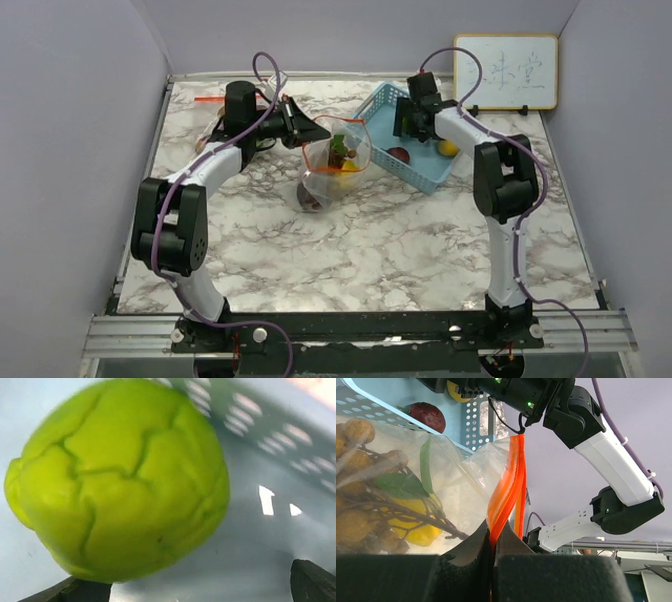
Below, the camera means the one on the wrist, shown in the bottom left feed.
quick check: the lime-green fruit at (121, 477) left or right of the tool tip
Left, no doubt.

